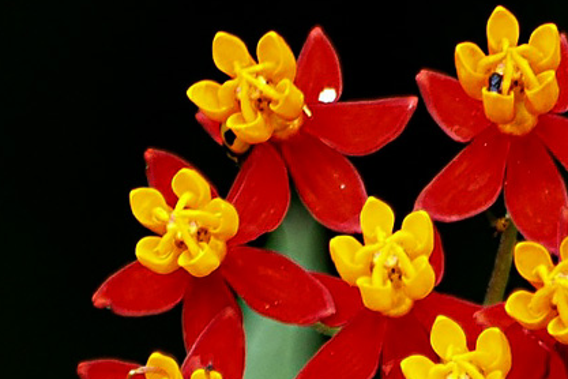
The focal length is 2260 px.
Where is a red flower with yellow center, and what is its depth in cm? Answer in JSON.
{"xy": [516, 130], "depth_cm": 15.1}
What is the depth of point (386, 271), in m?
0.143
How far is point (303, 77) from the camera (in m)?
0.155
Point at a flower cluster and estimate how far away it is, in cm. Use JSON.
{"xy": [384, 312], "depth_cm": 14.4}
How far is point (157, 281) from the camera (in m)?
0.149
